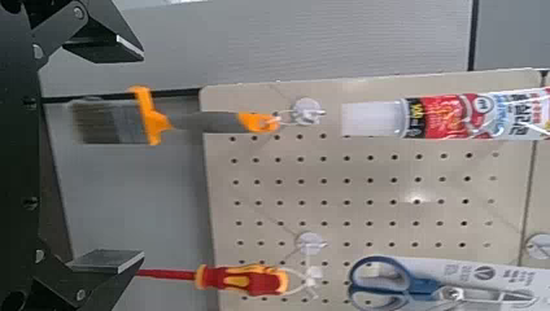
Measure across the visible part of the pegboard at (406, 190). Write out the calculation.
True size: about 39.1 cm
Endpoints: (211, 200), (525, 184)
Size in the image = sqrt((525 - 211)^2 + (200 - 184)^2) = 314 px
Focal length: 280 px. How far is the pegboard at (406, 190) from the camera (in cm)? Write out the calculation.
Depth = focal length * true size / size in the image = 280 * 39.1 / 314 = 34.9 cm
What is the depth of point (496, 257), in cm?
35.4
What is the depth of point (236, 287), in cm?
30.7
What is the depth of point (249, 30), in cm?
36.7
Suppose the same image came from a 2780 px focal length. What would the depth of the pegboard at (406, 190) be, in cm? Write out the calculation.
Depth = focal length * true size / size in the image = 2780 * 39.1 / 314 = 346.2 cm
